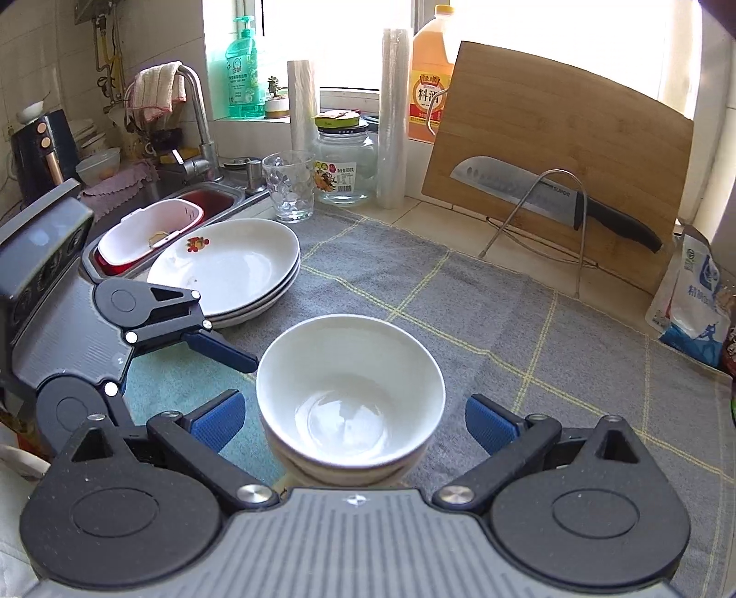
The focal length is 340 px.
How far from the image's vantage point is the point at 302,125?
53.6 centimetres

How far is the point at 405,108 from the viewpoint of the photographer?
44.0cm

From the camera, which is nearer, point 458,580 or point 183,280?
point 458,580

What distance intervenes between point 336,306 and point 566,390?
25.9 cm

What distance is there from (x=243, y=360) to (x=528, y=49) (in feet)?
1.94

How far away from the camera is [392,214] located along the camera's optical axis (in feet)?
1.76

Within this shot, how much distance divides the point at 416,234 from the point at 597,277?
292 mm

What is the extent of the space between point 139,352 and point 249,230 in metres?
0.28

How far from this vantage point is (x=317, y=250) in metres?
0.45

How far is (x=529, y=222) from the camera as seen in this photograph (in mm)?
395

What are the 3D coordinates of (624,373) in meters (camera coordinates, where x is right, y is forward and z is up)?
(0.303, 0.294, -0.065)

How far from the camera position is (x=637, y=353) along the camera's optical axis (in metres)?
0.31

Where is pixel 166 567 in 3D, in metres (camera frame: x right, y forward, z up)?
(-0.027, 0.033, -0.036)

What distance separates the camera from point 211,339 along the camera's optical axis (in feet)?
0.72

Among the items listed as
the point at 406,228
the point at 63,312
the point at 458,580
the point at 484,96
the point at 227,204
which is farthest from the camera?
the point at 227,204

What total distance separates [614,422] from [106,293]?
254 millimetres

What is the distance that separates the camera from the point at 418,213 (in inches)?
21.35

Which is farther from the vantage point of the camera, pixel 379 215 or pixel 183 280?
pixel 379 215

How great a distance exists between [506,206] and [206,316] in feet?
1.26

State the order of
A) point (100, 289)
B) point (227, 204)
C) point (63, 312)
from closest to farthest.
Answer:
point (63, 312), point (100, 289), point (227, 204)

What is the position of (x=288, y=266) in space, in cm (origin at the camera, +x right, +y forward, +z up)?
(-7.7, 38.4, 5.6)

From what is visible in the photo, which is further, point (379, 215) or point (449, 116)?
point (379, 215)

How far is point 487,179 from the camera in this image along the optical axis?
40.5cm
